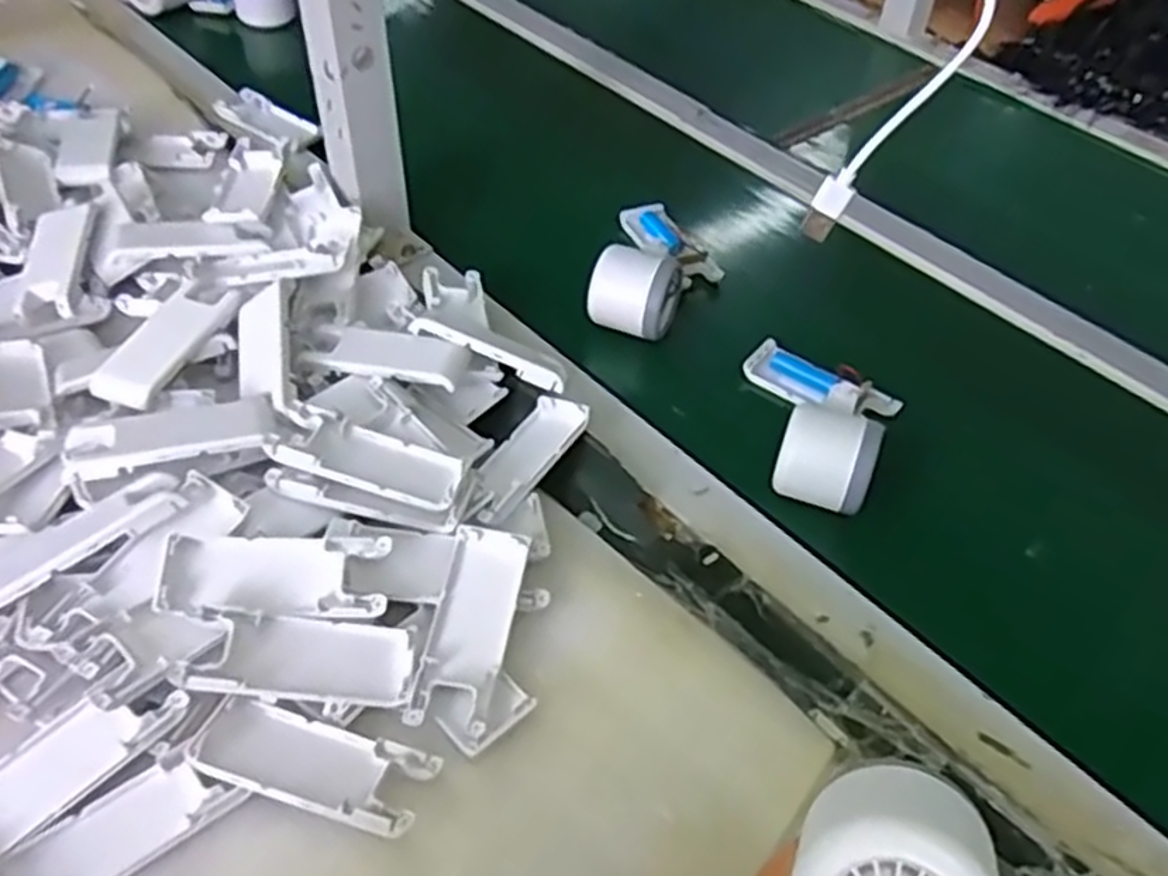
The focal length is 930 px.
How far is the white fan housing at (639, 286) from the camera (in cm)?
66.2
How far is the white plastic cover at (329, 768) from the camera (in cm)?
41.7
